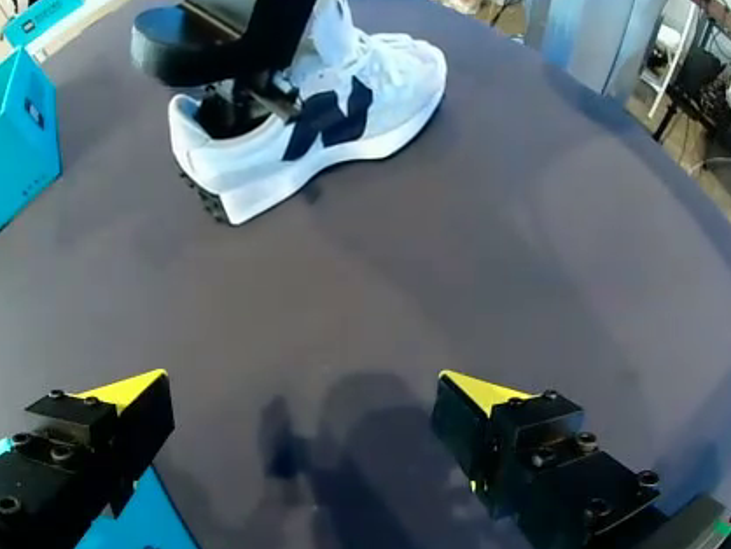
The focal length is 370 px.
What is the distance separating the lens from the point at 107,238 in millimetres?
330

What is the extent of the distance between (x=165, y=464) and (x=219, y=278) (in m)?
0.170

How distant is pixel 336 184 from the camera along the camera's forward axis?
338mm

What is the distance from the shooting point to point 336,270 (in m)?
0.303

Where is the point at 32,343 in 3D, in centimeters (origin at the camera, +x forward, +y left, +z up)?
(28.0, 35.9, -9.0)

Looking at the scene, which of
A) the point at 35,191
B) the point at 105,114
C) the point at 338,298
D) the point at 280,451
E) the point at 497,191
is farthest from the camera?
the point at 105,114

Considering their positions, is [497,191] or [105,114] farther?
[105,114]

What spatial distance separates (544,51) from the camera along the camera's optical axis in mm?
645

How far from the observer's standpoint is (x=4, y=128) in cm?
26.8

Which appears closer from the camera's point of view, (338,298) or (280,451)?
(280,451)

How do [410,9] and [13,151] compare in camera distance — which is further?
[410,9]

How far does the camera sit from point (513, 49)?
41.5cm

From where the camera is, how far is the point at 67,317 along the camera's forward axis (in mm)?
293

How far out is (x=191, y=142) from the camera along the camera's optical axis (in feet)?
0.825

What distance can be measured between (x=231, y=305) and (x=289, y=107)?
167 millimetres

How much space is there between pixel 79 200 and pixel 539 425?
0.504m

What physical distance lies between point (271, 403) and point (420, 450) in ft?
0.378

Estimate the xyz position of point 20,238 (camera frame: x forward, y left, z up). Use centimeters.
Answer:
(34.0, 46.7, 3.6)

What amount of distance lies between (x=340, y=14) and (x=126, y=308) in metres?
0.325

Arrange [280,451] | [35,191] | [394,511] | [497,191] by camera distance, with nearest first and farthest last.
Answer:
[394,511]
[280,451]
[497,191]
[35,191]

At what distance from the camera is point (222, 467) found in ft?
0.789

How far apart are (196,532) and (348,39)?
420 millimetres

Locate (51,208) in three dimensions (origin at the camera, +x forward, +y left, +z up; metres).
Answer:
(0.356, 0.414, 0.078)
